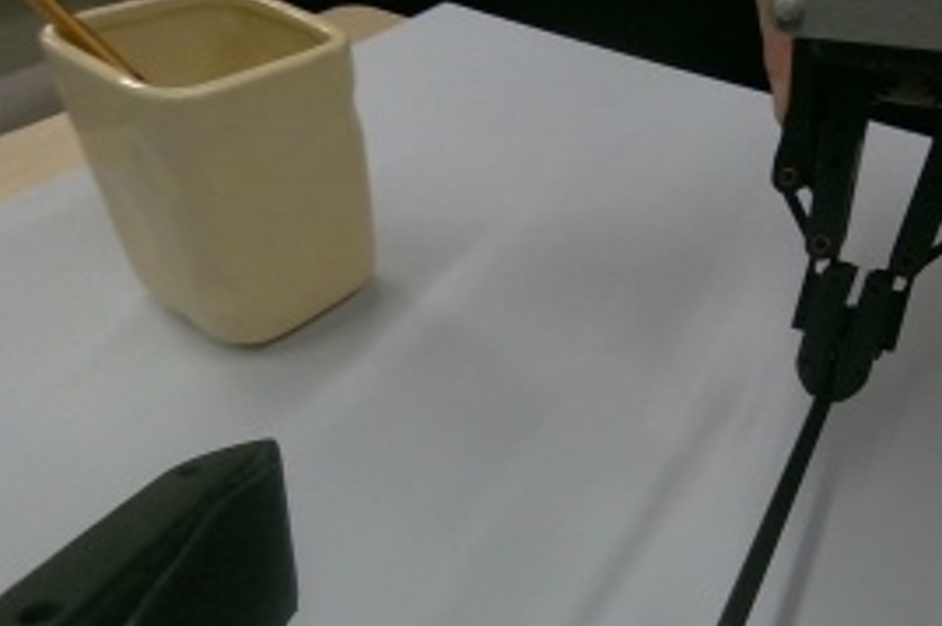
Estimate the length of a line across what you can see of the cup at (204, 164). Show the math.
Physical size ≈ 10.0 cm
Opposite edges: (106, 205), (352, 105)
Size in pixels = √((352 − 106)² + (205 − 105)²) = 266 px
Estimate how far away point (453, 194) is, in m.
0.411
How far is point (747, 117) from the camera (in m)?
0.510
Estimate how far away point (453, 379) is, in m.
0.314
